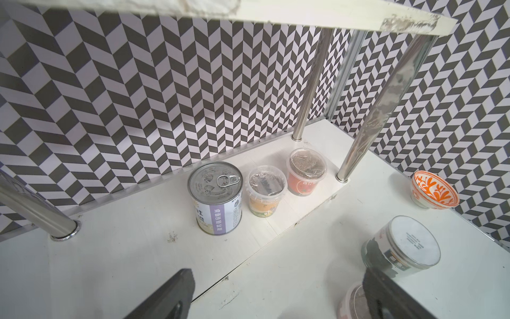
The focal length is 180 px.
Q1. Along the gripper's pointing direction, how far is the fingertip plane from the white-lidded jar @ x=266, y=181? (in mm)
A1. 191 mm

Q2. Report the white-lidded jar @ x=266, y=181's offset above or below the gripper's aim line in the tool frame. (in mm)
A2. down by 58 mm

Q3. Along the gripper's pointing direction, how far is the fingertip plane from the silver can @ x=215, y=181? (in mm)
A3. 155 mm

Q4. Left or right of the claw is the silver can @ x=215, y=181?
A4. left

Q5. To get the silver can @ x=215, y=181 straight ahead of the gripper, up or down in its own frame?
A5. down

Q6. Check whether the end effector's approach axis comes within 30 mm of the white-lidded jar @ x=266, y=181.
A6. no

